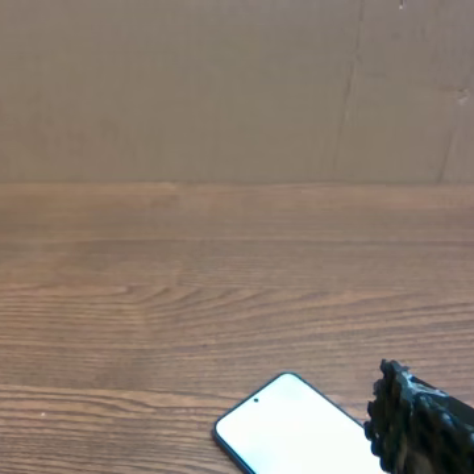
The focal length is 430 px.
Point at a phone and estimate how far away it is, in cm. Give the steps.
Pixel: (285, 433)
Opposite edges: (216, 423), (357, 423)
Span in pixels = 357 − 216 = 141 px
Real span ≈ 8.8 cm
Distance from the camera = focal length × real span / span in pixels = 430 × 8.8 / 141 = 26.8 cm
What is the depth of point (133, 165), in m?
0.621
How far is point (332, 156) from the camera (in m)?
0.592
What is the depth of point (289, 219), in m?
0.518
